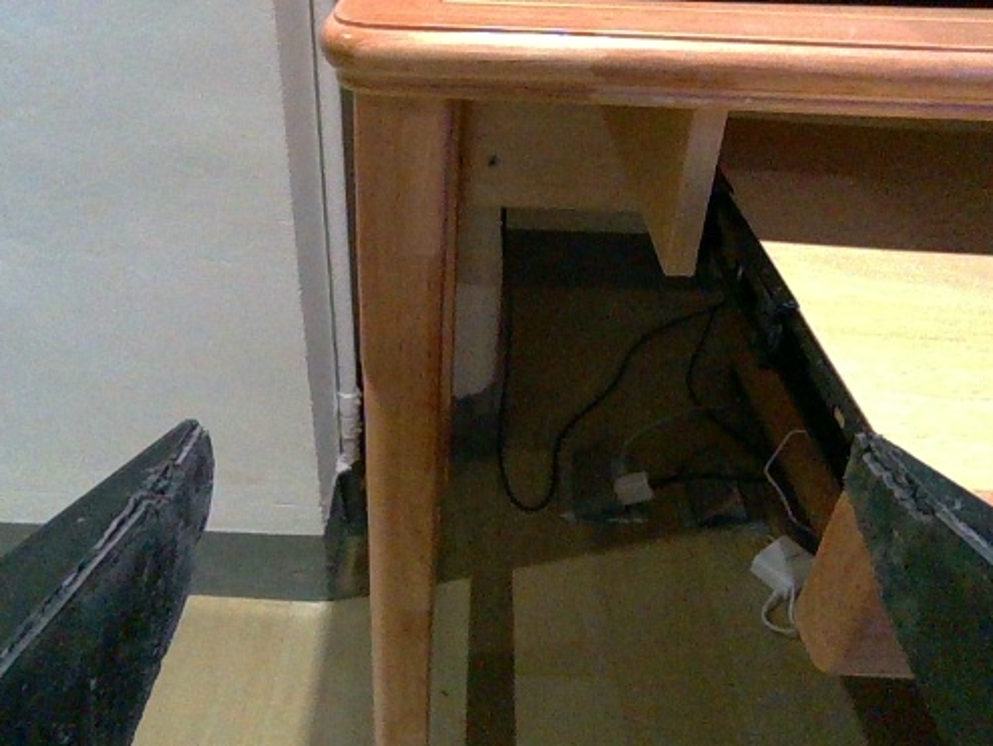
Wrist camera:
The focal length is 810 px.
- How far away along the pointing direction is the desk leg seen at (x=411, y=397) from the gripper fingertips? Reply in plain English.
- The approach depth from the fingertips to the desk leg seen at (x=411, y=397) is about 236mm.
- Relative to the gripper, how far over to the left or right is the desk leg seen at (x=411, y=397)? Reply in plain English.
- To line the gripper up with the desk leg seen at (x=411, y=397), it needs to move 31mm to the left.
